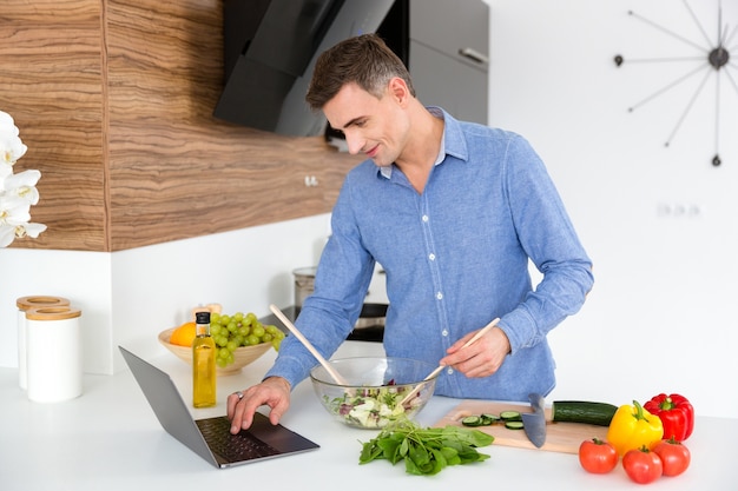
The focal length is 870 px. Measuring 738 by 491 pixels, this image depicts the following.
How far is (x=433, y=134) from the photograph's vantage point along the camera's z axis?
1816 millimetres

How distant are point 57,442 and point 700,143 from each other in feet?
10.3

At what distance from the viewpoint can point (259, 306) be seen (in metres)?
2.67

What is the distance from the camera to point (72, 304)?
78.0 inches

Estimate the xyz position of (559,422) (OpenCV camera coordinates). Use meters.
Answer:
(0.33, 0.31, 1.51)

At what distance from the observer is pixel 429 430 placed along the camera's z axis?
1.38m

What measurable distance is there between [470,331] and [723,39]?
2.57 metres

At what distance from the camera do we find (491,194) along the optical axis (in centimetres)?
177

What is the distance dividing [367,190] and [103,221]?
594 mm

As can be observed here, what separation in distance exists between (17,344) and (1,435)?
20.5 inches

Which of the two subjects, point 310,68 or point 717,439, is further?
point 310,68

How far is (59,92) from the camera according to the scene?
1.92 meters

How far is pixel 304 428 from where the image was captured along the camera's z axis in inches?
61.3

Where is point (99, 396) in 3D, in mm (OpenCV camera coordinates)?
(-562, 315, 1808)

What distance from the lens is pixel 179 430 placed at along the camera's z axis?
1.45m

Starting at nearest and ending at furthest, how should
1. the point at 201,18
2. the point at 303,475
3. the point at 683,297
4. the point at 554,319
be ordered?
the point at 303,475 < the point at 554,319 < the point at 201,18 < the point at 683,297

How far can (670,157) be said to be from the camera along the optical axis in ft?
12.6

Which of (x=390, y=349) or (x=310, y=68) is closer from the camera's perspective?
(x=390, y=349)

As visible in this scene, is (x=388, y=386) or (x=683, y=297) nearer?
(x=388, y=386)

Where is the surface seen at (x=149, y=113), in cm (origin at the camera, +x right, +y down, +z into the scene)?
(-52, -31, 205)

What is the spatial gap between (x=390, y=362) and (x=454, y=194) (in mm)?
370

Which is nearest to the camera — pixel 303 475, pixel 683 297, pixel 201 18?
pixel 303 475

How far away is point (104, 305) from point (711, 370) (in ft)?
9.25
